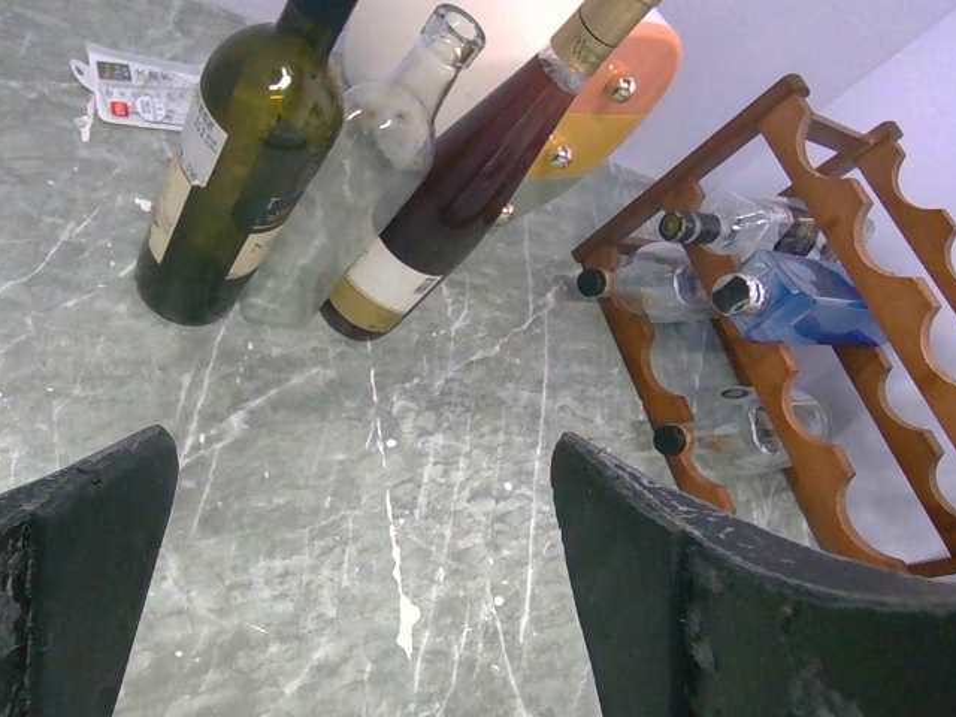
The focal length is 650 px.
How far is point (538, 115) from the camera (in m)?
0.358
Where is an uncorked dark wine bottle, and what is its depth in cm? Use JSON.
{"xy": [493, 141], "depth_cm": 37.4}
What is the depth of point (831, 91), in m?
0.850
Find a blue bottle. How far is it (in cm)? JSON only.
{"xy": [792, 302], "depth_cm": 51.9}
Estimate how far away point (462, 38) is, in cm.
31.0
